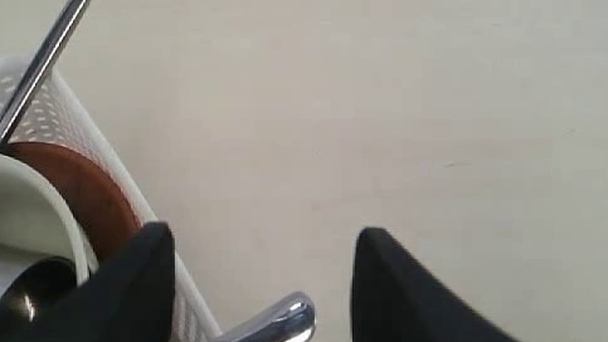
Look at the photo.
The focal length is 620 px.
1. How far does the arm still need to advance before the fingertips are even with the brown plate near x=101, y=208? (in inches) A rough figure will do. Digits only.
6
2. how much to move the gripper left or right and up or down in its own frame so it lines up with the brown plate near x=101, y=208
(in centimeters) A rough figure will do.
left by 7, then down by 7
